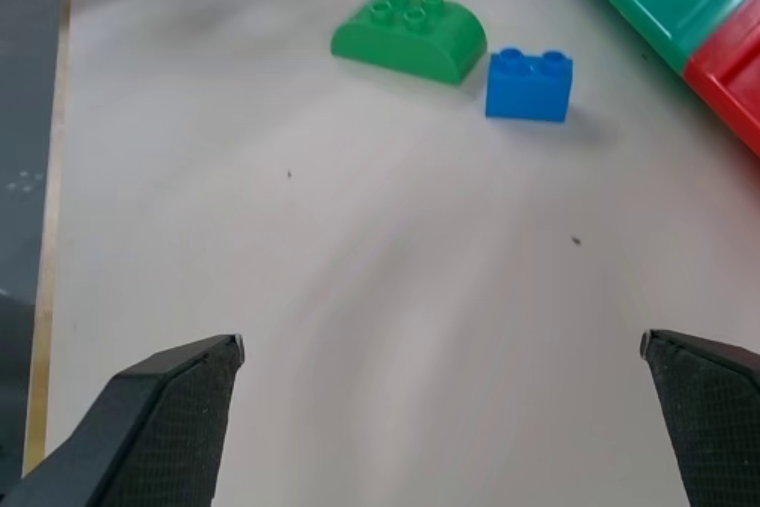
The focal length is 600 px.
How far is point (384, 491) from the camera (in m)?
0.158
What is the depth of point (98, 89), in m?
0.280
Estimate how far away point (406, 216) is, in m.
0.218
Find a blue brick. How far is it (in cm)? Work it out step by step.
Pixel: (528, 81)
Opposite edges: (488, 81), (570, 88)
Size in the image = sqrt((570 - 488)**2 + (88 - 81)**2) = 82 px
True size ~ 3.1 cm
Depth = focal length * true size / size in the image = 600 * 3.1 / 82 = 22.7 cm
